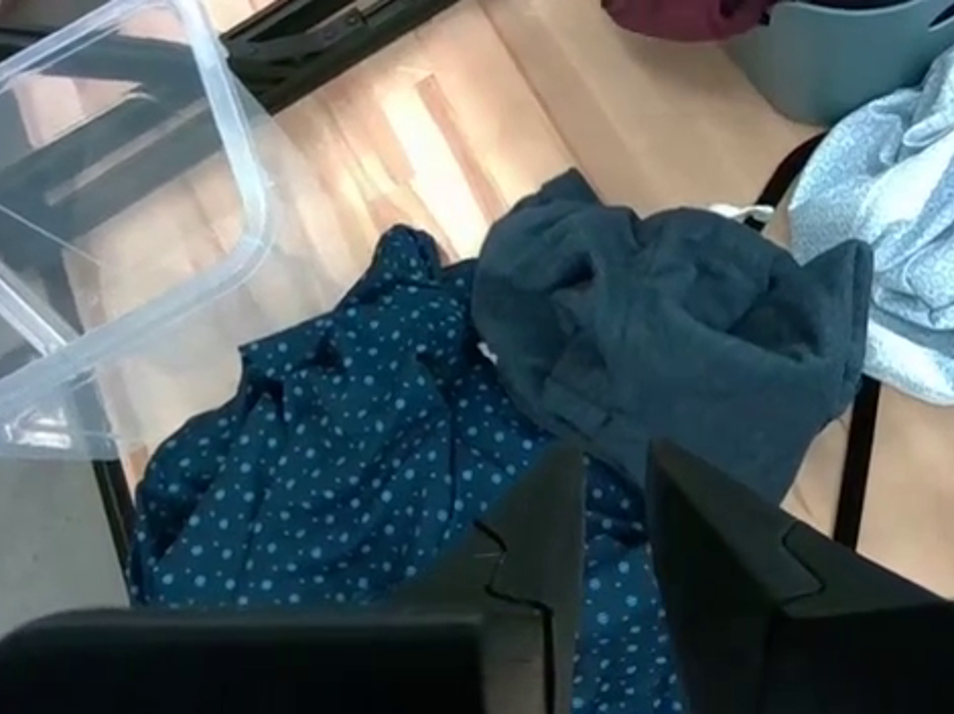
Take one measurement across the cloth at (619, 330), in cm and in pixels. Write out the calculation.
True span: about 20.7 cm
Edge pixels: (474, 294), (856, 390)
Span in the image = sqrt((856 - 474)^2 + (390 - 294)^2) = 394 px
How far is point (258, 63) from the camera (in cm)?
46.8
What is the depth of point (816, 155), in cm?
38.8
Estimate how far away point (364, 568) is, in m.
0.334
